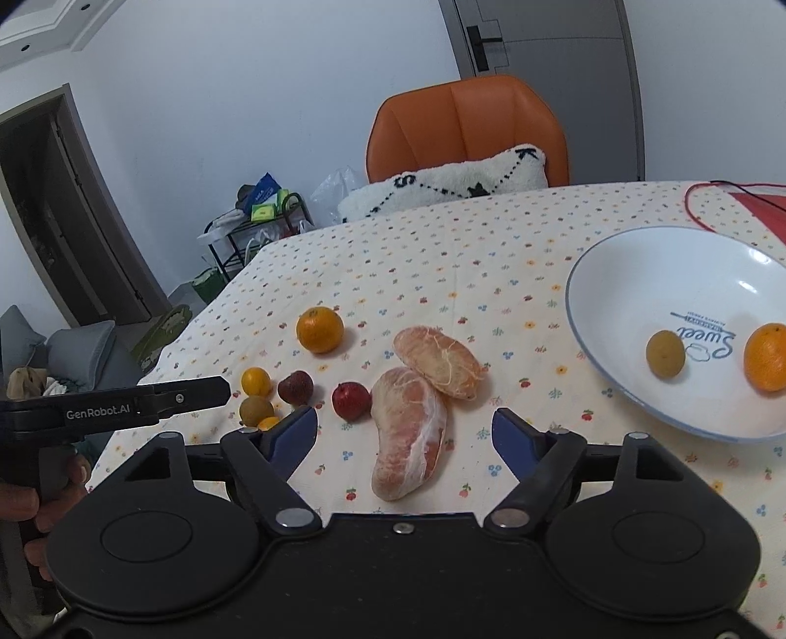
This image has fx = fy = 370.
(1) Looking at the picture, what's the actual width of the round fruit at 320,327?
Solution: 0.039m.
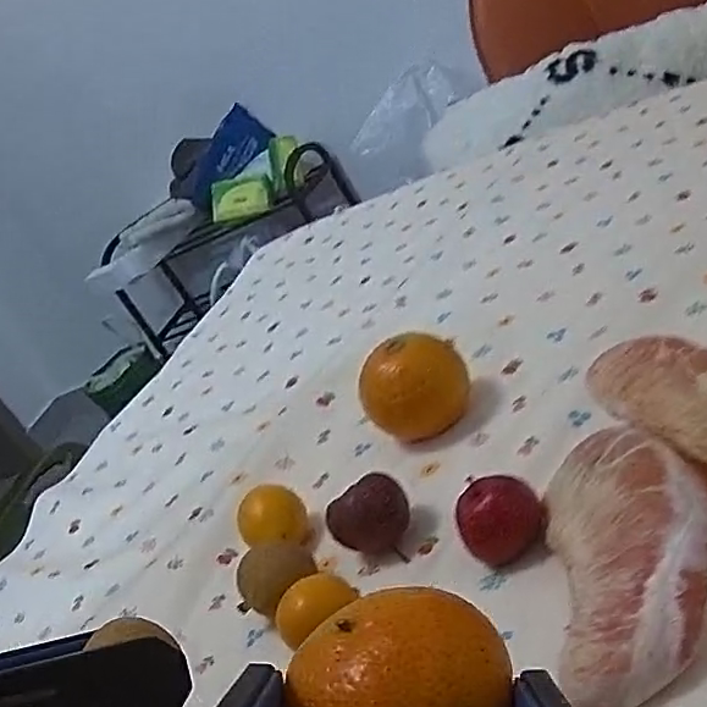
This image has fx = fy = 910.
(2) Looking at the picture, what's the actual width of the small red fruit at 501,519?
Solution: 0.024m.
